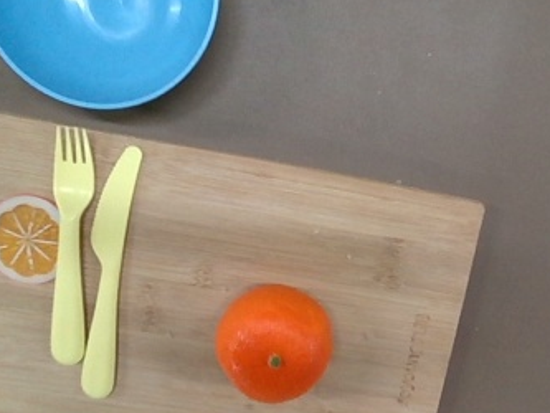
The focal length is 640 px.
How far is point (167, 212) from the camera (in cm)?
42.1
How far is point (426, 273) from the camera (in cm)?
44.2
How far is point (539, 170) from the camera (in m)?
0.448
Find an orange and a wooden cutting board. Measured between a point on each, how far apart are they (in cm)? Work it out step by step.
Orange: pixel (273, 332), depth ≈ 38.7 cm
Wooden cutting board: pixel (222, 225), depth ≈ 42.6 cm
Offset across the image ≈ 7.7 cm
Depth offset = 42.6 − 38.7 = 3.9 cm
Distance = √(offset across the image² + depth offset²) = √(7.7² + 3.9²) = 8.6 cm
